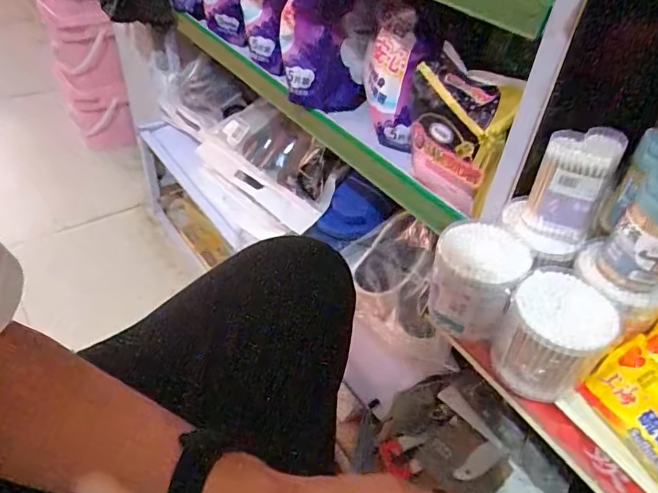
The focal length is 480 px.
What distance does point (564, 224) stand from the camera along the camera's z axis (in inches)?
15.49

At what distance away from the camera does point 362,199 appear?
2.618 feet

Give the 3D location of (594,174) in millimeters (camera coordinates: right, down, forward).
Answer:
(199, -54, 364)

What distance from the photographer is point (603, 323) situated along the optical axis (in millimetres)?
336

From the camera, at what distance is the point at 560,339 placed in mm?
329

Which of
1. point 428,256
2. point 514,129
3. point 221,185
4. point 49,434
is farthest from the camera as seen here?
point 221,185

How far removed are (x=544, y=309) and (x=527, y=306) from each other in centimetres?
1.2

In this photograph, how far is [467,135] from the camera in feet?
1.525

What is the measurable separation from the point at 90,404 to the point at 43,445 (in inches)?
1.34

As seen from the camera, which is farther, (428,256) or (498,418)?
(428,256)

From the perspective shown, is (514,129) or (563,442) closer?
(563,442)

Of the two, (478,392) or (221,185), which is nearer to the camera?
(478,392)

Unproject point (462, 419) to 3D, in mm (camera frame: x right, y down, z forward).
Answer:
(157, 203, 568)

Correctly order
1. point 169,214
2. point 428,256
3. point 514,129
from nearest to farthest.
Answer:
point 514,129 < point 428,256 < point 169,214

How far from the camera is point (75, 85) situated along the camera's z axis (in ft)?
4.750

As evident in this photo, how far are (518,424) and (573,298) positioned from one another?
10.26 inches

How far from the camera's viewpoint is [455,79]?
48.9 cm

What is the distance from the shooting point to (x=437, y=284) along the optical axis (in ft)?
1.286

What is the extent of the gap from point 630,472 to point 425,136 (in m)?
0.352

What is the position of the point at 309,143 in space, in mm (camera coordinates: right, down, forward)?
(-32, -172, 807)

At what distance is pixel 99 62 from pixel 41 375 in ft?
4.435

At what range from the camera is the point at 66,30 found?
1.473 metres

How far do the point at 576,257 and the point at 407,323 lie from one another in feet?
1.064
